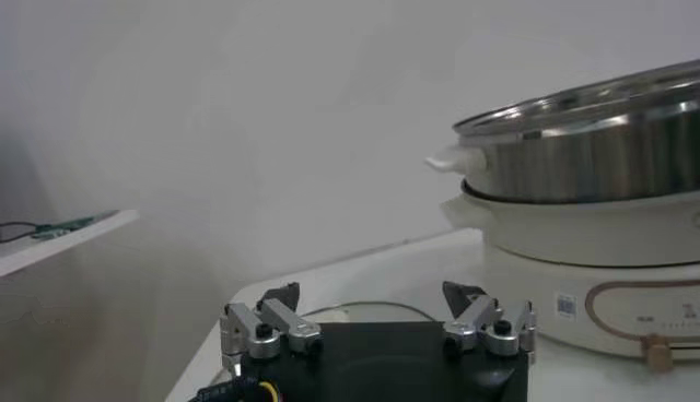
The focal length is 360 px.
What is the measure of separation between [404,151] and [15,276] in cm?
82.9

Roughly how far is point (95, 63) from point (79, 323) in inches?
21.03

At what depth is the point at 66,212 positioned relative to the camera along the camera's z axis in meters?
0.709

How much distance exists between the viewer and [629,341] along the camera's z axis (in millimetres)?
289

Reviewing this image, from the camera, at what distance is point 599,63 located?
0.646 metres

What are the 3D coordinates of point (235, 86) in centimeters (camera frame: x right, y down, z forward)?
(-20.9, -21.9, 65.7)

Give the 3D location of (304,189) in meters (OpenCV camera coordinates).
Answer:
(-0.088, -0.034, 0.700)

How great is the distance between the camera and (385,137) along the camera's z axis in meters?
0.677

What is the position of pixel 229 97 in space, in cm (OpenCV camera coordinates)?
(-22.2, -20.0, 66.1)

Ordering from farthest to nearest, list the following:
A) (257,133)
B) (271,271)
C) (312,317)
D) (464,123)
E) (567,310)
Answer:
(271,271) > (257,133) > (312,317) > (464,123) > (567,310)

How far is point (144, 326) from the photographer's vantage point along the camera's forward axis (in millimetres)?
765

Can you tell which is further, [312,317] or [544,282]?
[312,317]

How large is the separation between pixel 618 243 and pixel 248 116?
590 millimetres

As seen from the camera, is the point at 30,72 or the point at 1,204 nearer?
the point at 30,72

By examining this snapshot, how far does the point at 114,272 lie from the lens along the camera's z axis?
2.419ft

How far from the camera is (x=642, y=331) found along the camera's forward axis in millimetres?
283

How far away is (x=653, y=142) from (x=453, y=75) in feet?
1.474

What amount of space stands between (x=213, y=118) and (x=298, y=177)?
0.189m

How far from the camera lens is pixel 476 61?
646 mm

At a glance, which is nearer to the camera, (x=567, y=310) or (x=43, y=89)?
(x=567, y=310)

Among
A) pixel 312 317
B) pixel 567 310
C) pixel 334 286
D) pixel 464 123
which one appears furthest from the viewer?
pixel 334 286

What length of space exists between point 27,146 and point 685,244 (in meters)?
0.965

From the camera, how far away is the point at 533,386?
1.003 feet
